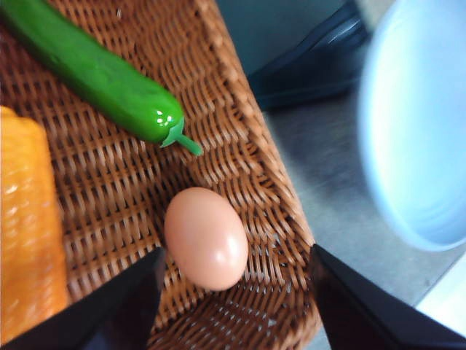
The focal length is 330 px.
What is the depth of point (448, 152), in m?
0.313
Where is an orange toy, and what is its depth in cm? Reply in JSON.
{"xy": [25, 234], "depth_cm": 13.2}
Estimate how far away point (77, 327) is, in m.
0.074
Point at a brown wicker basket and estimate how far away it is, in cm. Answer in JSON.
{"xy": [248, 139], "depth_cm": 19.8}
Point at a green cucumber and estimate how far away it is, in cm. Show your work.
Position in the image: (95, 70)
Opposite edges: (84, 99), (117, 55)
Apparent size = √((117 − 84)² + (99 − 55)²) = 55 px
Physical size ≈ 3.0 cm
Distance = focal length × physical size ÷ apparent size = 330 × 3.0 ÷ 55 = 18.0 cm
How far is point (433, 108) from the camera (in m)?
0.300
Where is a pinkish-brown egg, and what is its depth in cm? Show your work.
Position in the image: (205, 238)
Opposite edges: (179, 193), (234, 284)
Apparent size = √((234 − 179)² + (284 − 193)²) = 106 px
Physical size ≈ 6.0 cm
Distance = focal length × physical size ÷ apparent size = 330 × 6.0 ÷ 106 = 18.7 cm
